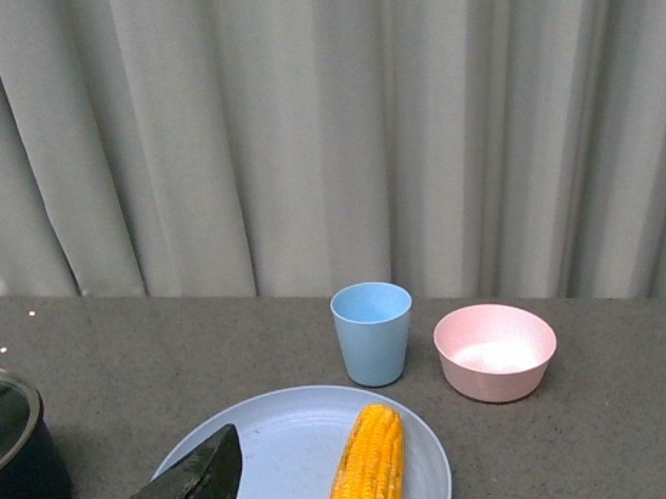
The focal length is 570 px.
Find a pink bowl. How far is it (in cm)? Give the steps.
Location: (497, 347)
Endpoints: (440, 353), (553, 353)
Span in the image = 553 - 440 = 113 px
Real span ~ 11.3 cm
Depth = focal length * real span / span in the image = 570 * 11.3 / 113 = 57.0 cm
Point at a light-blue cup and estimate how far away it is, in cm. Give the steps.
Location: (370, 353)
Endpoints: (337, 334), (407, 334)
Span in the image = 407 - 337 = 70 px
Real span ~ 6.6 cm
Depth = focal length * real span / span in the image = 570 * 6.6 / 70 = 53.7 cm
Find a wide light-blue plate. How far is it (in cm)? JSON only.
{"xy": [294, 429], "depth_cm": 50.3}
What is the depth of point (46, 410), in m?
0.54
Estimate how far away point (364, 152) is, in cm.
63.3
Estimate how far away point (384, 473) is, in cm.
40.6
